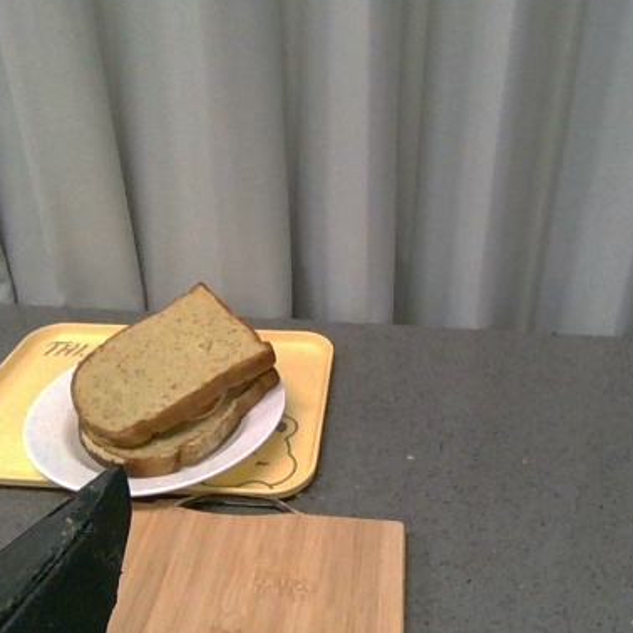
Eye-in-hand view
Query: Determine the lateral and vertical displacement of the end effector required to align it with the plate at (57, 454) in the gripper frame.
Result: 21.3cm to the left, 25.3cm down.
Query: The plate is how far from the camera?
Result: 48.9cm.
